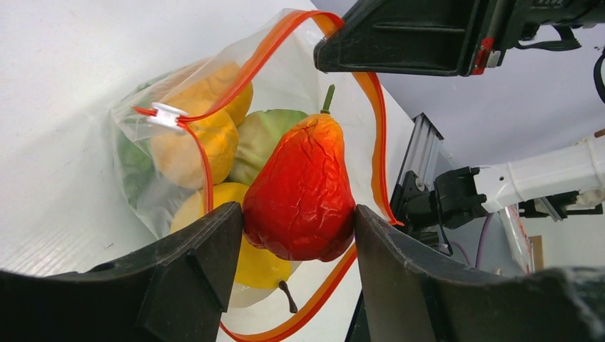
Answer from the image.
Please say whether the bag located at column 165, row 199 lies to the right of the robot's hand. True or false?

False

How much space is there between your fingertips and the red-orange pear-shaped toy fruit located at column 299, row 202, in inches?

0.6 in

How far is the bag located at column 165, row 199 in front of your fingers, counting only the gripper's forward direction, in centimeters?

3.7 cm

